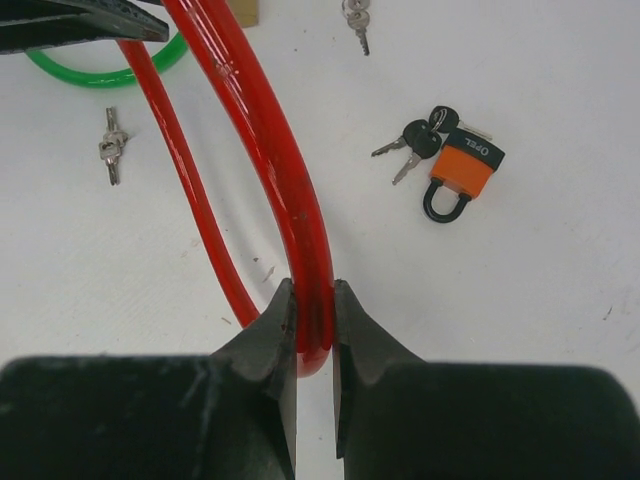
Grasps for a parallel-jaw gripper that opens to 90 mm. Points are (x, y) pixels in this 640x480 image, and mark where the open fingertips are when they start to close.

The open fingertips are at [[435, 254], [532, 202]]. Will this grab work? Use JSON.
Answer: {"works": false, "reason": "misses"}

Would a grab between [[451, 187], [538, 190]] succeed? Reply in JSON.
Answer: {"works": false, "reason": "finger_hits_object"}

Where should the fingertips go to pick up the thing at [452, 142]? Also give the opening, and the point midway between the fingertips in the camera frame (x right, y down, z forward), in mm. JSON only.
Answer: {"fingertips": [[399, 135], [494, 195]], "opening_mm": 90, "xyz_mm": [101, -63, 316]}

